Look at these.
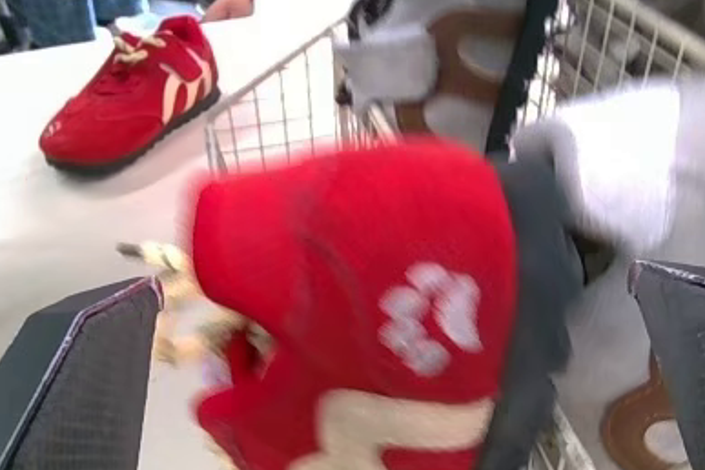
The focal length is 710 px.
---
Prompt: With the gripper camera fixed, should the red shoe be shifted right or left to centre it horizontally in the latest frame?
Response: right

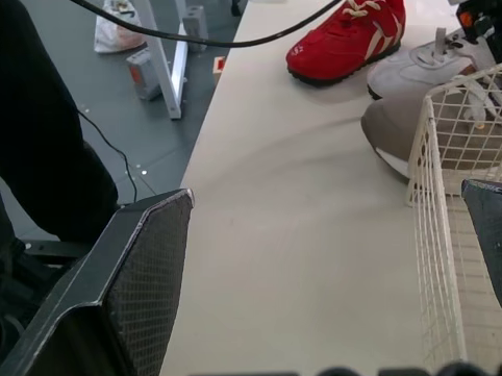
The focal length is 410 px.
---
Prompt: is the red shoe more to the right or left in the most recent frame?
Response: right

